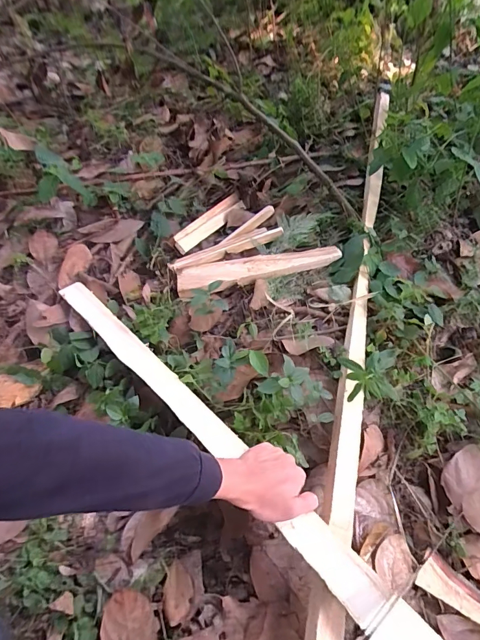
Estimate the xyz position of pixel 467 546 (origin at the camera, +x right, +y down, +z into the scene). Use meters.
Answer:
(0.320, 0.318, 0.560)

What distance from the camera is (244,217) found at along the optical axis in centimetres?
95.4

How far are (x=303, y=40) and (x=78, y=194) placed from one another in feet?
3.790

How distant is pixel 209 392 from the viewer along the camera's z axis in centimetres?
67.6

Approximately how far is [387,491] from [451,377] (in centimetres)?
22.7

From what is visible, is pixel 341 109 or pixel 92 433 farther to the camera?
pixel 341 109

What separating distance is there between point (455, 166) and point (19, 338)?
3.216 ft

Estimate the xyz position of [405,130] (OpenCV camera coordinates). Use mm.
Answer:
(344, -396, 817)

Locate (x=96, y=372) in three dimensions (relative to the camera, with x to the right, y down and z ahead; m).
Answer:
(-0.252, 0.092, 0.705)

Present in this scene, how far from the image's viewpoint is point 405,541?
1.899 feet

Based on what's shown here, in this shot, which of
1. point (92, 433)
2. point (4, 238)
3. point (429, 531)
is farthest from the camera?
point (4, 238)

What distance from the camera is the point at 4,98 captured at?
1.407 metres

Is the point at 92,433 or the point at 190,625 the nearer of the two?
the point at 92,433

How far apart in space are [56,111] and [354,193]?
92.0 centimetres

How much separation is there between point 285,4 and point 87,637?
6.362 feet

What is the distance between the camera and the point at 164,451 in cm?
40.8

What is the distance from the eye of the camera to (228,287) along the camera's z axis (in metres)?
0.824

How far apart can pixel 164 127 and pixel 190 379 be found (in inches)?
33.61

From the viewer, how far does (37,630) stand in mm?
508

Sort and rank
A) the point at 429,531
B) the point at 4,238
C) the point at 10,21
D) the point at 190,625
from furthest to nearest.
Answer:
the point at 10,21, the point at 4,238, the point at 429,531, the point at 190,625

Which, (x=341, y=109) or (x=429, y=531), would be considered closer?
(x=429, y=531)

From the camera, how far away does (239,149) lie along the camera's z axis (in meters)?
1.136

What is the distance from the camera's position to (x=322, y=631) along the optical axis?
18.19 inches
